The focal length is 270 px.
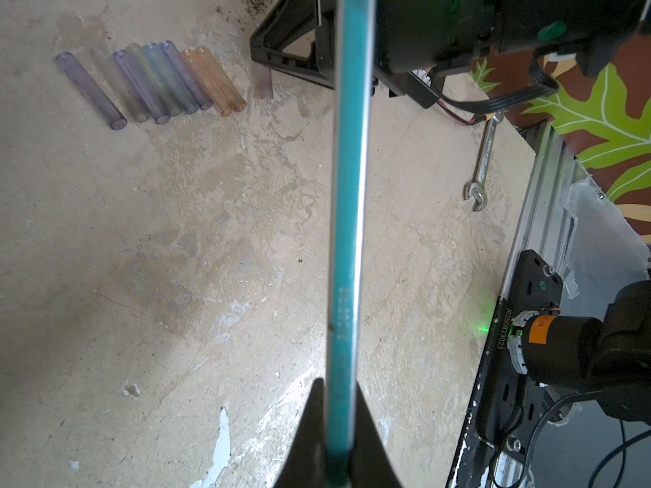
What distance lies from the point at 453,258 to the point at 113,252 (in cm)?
28.0

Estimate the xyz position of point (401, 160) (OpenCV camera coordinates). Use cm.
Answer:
(7.6, -7.8, 27.0)

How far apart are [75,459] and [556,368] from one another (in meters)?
0.349

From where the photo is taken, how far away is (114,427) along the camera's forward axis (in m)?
0.157

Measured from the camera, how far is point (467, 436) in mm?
248

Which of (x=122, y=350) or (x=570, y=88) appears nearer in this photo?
(x=122, y=350)

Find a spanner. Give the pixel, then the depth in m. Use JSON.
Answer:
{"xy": [479, 169], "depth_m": 0.311}

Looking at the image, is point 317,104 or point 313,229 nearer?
point 313,229

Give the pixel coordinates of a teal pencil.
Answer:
[347, 212]

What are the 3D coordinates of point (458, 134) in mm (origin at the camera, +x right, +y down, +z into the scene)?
(155, -119, 310)

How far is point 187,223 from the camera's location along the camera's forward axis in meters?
0.187

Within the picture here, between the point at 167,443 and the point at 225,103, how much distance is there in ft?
0.699

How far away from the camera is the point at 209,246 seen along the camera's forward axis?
7.47 inches

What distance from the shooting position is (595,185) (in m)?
0.398

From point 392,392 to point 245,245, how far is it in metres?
0.163

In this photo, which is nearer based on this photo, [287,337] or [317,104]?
[287,337]

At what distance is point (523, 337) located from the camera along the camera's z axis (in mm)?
265

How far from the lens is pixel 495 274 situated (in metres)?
0.298

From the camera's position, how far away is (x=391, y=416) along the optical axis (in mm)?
223
